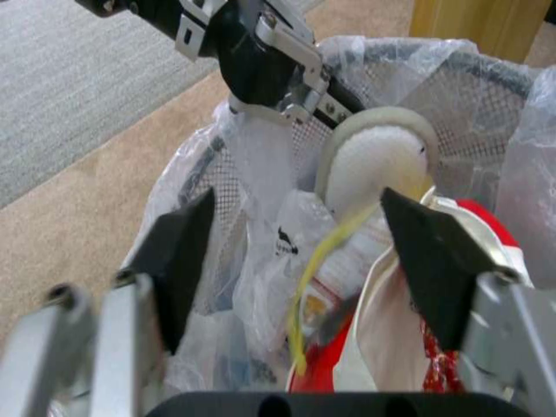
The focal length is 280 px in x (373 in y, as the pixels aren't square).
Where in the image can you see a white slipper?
[371,157]

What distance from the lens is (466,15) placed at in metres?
0.286

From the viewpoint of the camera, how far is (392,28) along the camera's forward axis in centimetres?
77.7

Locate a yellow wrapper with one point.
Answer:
(322, 249)

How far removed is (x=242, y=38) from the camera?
0.127m
